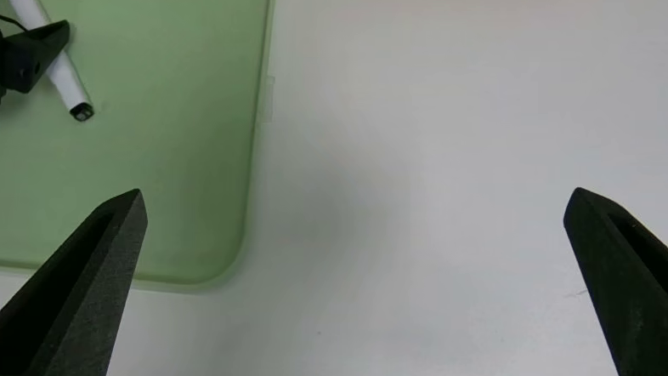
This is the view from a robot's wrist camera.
Along the viewing direction, how far away is the point at (402,117) in millimeters? Use a full sentence.
=> The camera is separated from the point at (402,117) by 350 mm.
Along the viewing direction, how far away is the point at (101,90) in millimeters? Use a full sentence.
=> The camera is separated from the point at (101,90) by 365 mm.
Along the viewing direction, how far away is the point at (412,237) in millimeters? Use a full sentence.
=> The camera is separated from the point at (412,237) by 332 mm.
Along the viewing direction, how far away is the point at (659,131) in millimeters? Use a full sentence.
=> The camera is separated from the point at (659,131) by 340 mm.
Along the viewing direction, how far away is the point at (438,264) in millimeters? Use a full sentence.
=> The camera is separated from the point at (438,264) by 328 mm.
Along the viewing direction, how far away is the point at (233,275) in millimeters? Use a full sentence.
=> The camera is separated from the point at (233,275) by 333 mm.
distance camera the point at (228,86)
Give it in millimeters. Use a full sentence.
=> The camera sees the point at (228,86) at a depth of 361 mm.
how far the point at (438,264) from the point at (101,90)
Give it in millimeters. Use a full sentence.
=> As the crow flies, the point at (438,264) to the point at (101,90) is 246 mm.
